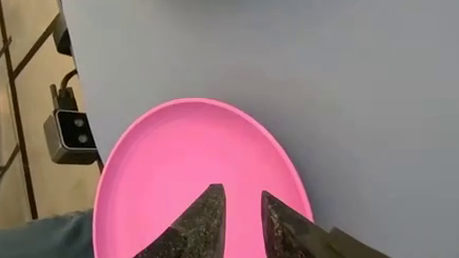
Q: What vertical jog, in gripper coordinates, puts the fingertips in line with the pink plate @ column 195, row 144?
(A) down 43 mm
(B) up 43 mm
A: (A)
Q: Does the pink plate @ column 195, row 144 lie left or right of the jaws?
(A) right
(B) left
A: (B)
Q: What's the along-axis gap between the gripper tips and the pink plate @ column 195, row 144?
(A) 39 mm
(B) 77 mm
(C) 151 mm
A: (C)
